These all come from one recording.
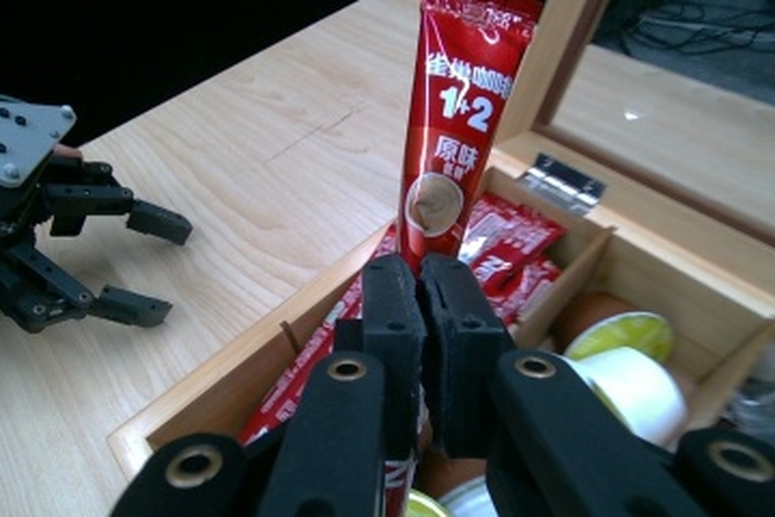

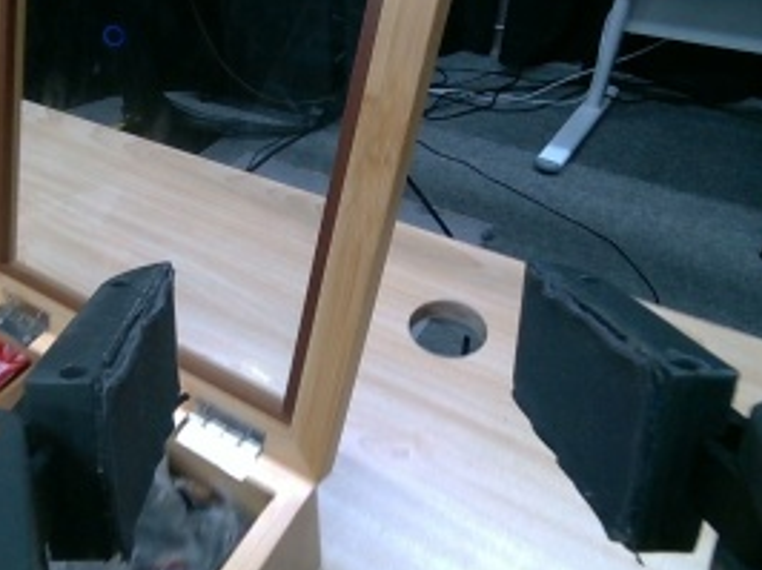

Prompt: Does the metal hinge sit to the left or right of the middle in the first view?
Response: right

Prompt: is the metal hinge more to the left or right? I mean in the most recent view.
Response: left

